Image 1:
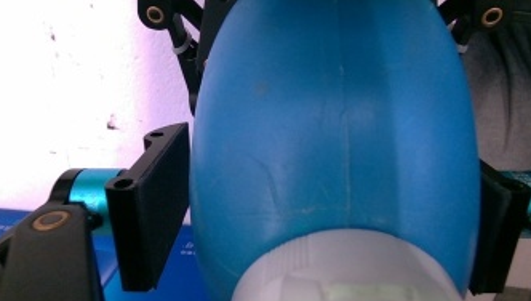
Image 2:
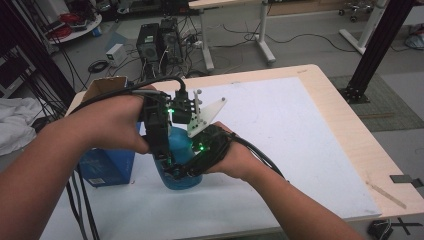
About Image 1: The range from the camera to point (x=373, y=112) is 59 millimetres.
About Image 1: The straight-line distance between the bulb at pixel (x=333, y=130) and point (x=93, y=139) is 268 millimetres.
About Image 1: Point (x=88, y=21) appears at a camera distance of 247 millimetres.
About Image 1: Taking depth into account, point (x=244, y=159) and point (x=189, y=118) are 219 millimetres apart.
